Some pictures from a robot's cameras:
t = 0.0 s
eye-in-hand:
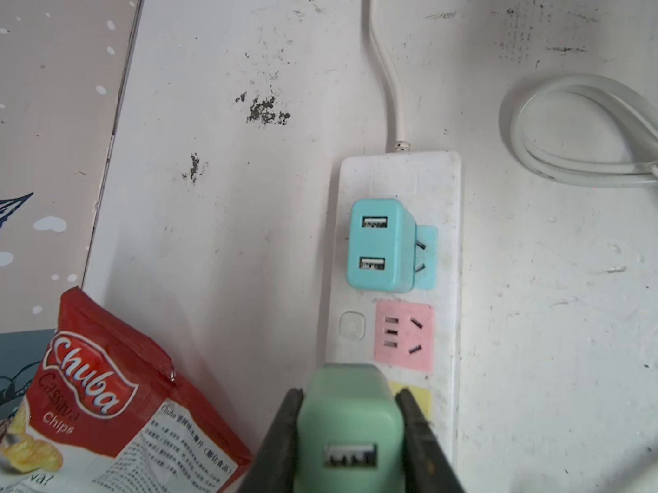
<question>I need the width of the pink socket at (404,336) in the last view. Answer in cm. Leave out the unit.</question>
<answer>3.3</answer>
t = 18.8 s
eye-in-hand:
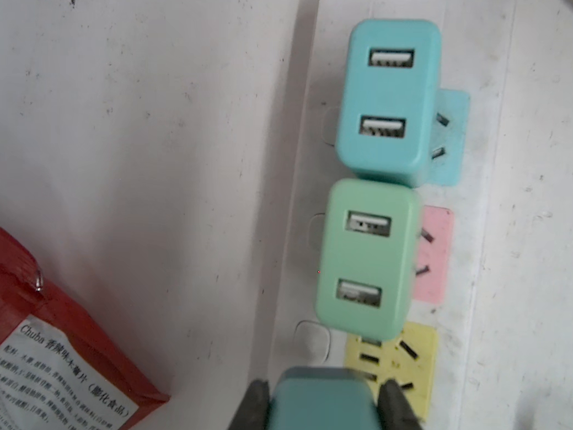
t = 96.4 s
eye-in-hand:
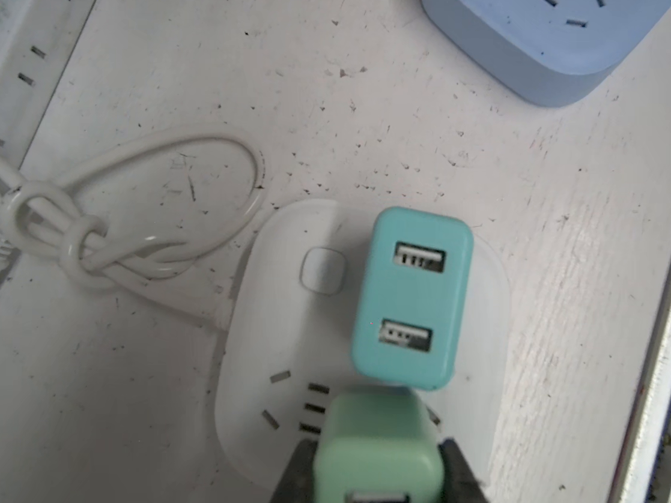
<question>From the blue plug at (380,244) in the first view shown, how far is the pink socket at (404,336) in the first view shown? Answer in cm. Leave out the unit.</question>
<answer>6.4</answer>
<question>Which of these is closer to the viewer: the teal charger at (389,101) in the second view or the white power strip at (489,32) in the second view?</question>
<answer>teal charger</answer>
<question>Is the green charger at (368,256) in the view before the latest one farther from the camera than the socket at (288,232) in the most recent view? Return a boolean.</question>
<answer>false</answer>
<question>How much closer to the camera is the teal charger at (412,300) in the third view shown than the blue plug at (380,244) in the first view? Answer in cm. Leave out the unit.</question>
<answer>4.6</answer>
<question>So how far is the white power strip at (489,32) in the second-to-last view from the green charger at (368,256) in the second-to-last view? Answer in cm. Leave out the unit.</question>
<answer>9.5</answer>
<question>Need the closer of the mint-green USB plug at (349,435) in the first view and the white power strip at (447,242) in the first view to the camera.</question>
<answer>mint-green USB plug</answer>
